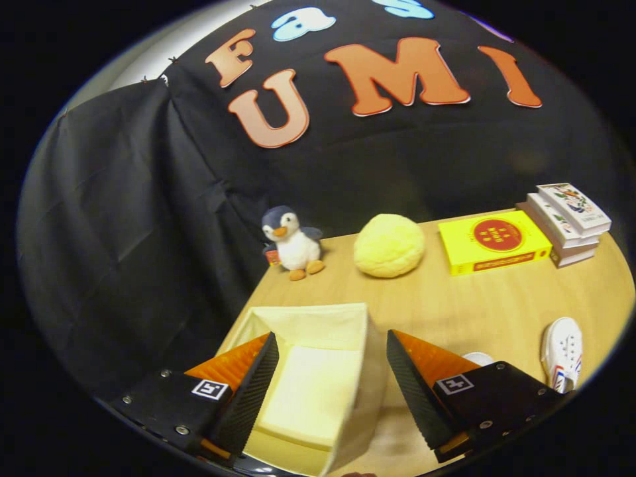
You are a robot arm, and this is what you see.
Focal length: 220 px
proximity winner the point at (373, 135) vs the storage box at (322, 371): the storage box at (322, 371)
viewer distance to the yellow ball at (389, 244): 16.5 inches
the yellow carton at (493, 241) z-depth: 14.2 inches
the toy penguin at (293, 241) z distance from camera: 22.7 inches
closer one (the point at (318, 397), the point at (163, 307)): the point at (318, 397)
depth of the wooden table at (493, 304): 11.0 inches
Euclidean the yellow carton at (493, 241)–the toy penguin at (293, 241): 19.6 inches
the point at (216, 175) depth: 34.6 inches
